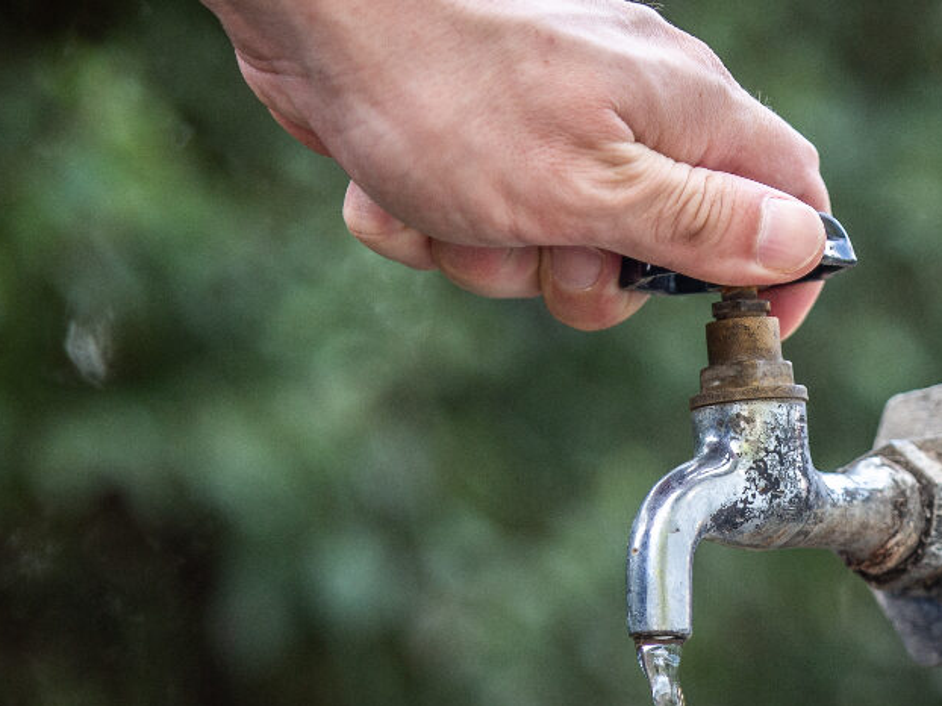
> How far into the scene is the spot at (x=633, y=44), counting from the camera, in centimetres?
54.1 cm
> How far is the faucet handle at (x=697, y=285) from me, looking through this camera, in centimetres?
57.8 cm
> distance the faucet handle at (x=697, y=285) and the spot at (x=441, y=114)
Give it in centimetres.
8.5 cm
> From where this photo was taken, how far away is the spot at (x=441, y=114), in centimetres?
53.8 cm
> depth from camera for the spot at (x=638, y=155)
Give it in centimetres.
54.1 cm
